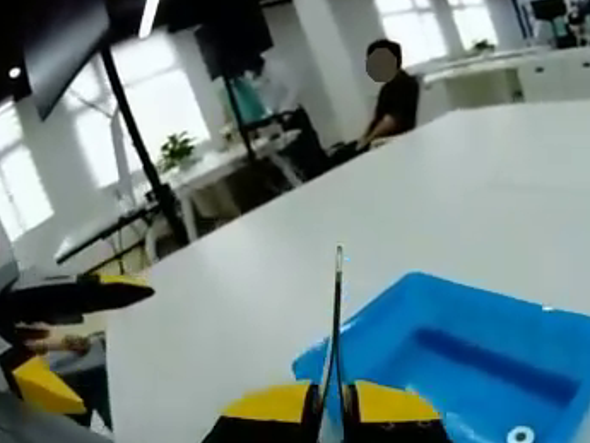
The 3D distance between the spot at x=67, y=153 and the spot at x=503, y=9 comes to 23.3 ft.
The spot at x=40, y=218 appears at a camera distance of 11.5 ft.
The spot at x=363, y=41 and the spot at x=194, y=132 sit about 7.5 ft from each other.
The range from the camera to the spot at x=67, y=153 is 11.7 ft.
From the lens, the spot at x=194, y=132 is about 13.7 ft away.
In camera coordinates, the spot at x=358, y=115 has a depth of 13.0 ft.
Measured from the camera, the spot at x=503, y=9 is 15.7 ft away.
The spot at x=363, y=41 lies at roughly 12.2 ft from the camera.
